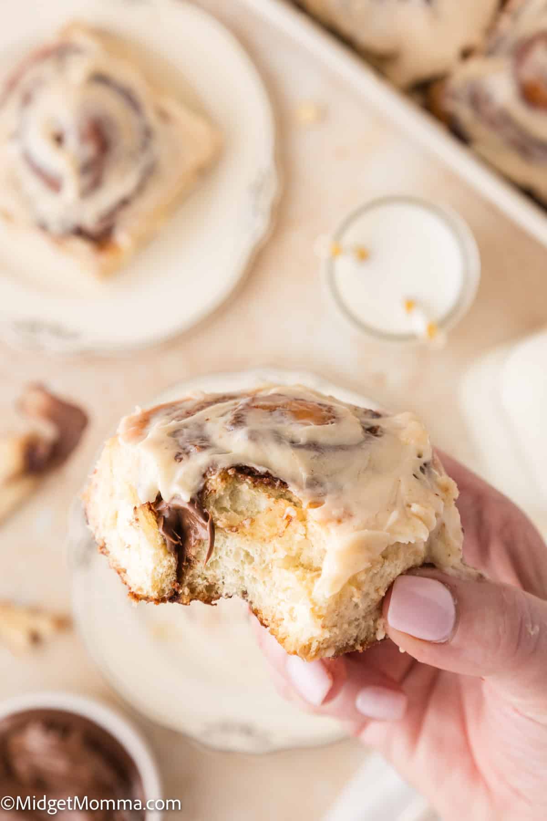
range to the small glass of milk at (403, 268): 521 millimeters
camera depth of the white ceramic plate at (191, 639): 522 millimeters
the small glass of milk at (403, 268) breadth: 71 millimeters
length (the white ceramic plate at (191, 639)): 159 millimeters
Euclidean the small glass of milk at (403, 268)–the white ceramic plate at (191, 639): 194 millimeters
